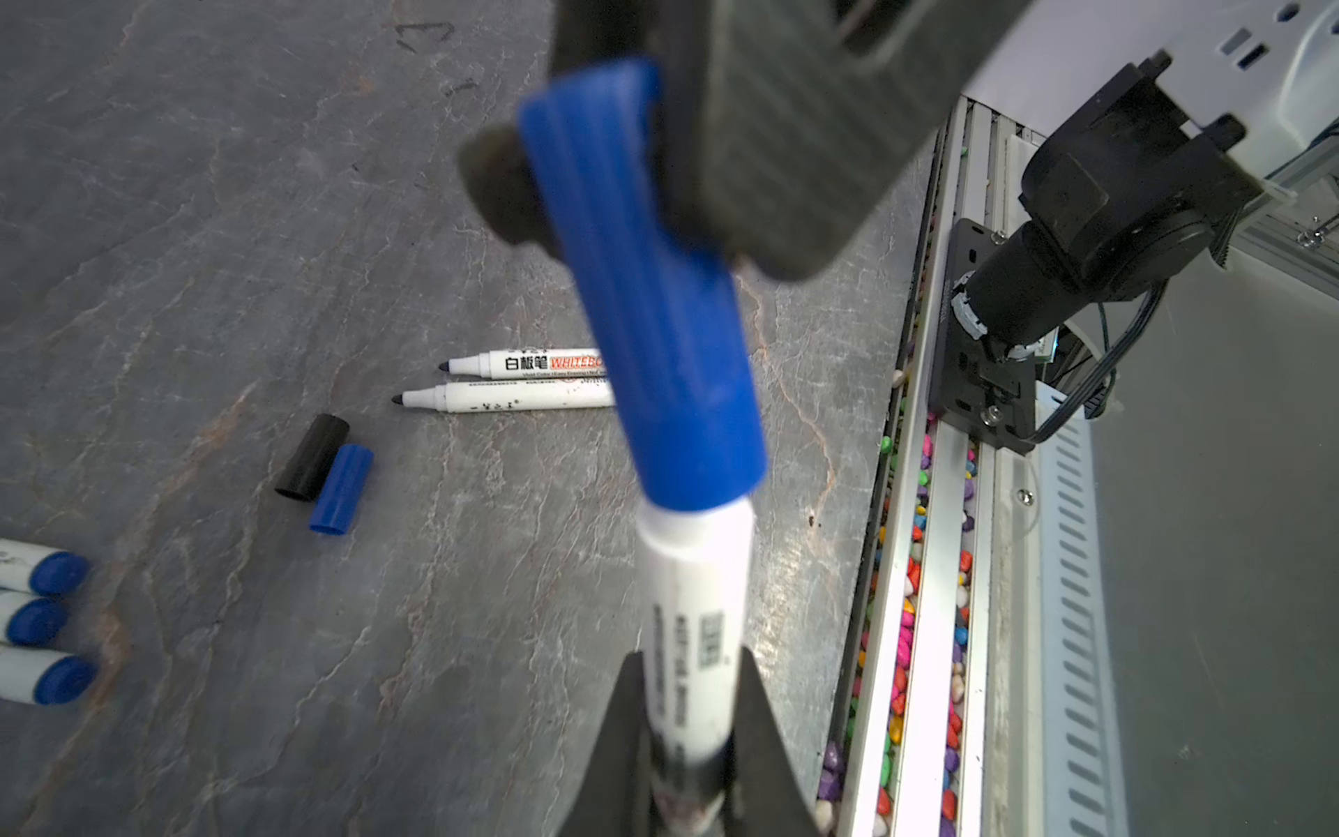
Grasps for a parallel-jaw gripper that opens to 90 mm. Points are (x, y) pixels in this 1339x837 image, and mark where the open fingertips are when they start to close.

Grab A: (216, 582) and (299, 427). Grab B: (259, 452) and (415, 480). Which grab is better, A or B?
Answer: B

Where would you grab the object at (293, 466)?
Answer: [[267, 467], [395, 489]]

